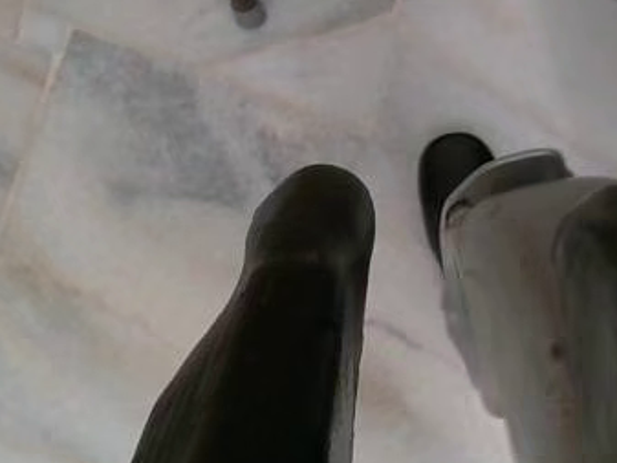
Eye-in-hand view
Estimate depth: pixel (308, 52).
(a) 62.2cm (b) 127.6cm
(a) 62.2cm

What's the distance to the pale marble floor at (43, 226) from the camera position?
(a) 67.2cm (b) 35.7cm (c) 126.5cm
(a) 67.2cm

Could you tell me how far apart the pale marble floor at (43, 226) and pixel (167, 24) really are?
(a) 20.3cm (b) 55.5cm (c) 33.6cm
(a) 20.3cm

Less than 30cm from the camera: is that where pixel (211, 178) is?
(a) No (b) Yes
(a) No

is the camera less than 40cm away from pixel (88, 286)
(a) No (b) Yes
(a) No

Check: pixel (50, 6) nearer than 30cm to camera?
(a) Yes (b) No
(b) No

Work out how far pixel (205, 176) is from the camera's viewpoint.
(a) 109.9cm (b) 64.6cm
(b) 64.6cm

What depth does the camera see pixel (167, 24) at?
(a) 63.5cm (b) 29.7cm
(a) 63.5cm

